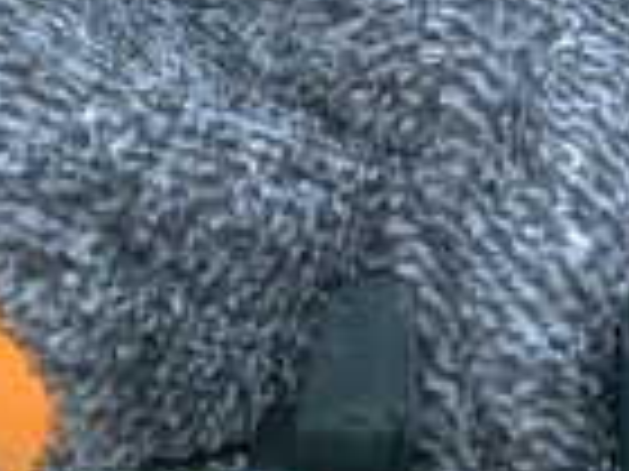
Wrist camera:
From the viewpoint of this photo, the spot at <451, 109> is 0.096 m away.
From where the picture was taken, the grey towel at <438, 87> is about 0.096 m away.
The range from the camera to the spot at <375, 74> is 0.096 m.
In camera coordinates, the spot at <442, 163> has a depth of 0.095 m.
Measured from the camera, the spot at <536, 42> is 0.097 m away.
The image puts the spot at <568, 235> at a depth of 0.090 m.
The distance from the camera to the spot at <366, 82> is 0.096 m.
